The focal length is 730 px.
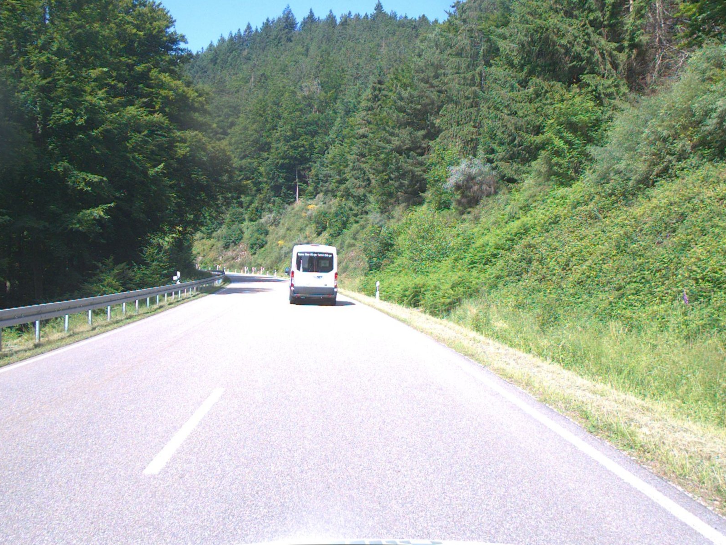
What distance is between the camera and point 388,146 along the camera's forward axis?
73382 millimetres

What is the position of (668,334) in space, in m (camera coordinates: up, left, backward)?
(-1.02, -5.24, -12.72)

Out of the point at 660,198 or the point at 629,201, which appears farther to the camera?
the point at 629,201

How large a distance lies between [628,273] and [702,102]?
6744 millimetres

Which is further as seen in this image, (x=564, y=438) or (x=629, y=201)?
(x=629, y=201)

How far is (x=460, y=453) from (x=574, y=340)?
31.4 feet

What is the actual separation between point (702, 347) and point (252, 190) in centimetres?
6696

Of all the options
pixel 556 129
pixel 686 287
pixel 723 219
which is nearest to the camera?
pixel 686 287

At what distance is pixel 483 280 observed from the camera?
87.0 feet

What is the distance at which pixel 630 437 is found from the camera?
705 centimetres

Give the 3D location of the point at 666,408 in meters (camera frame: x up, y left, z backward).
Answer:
(-1.61, -3.76, -9.19)

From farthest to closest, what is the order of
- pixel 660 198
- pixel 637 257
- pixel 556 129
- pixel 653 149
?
pixel 556 129 > pixel 653 149 > pixel 660 198 > pixel 637 257

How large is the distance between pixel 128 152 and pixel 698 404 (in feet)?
201

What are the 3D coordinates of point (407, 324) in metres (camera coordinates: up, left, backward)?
(-1.43, -1.29, -21.20)

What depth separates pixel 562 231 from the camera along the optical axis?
81.1ft

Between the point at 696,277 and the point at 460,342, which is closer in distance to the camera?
the point at 696,277

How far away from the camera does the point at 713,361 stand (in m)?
10.4

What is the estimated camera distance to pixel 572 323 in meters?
16.1

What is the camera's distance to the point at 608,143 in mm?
27892

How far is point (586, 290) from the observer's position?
60.6 feet

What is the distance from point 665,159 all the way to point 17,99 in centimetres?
4416

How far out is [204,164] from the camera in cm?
7223

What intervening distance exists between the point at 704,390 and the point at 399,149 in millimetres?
66180
